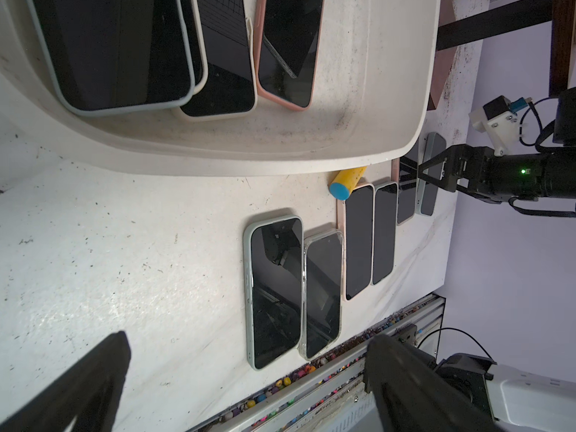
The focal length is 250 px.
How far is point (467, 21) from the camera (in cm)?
37.8
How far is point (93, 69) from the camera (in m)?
0.136
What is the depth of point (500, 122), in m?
0.389
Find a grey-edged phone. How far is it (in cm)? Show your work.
Pixel: (386, 190)
Edge pixels: (383, 278), (387, 183)
Apparent span = sqrt((387 - 383)**2 + (278 - 183)**2) = 95 px
True span ~ 14.9 cm
Distance = focal length * true span / apparent span = 250 * 14.9 / 95 = 39.2 cm
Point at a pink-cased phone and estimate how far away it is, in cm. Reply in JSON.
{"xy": [263, 92], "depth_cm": 22.4}
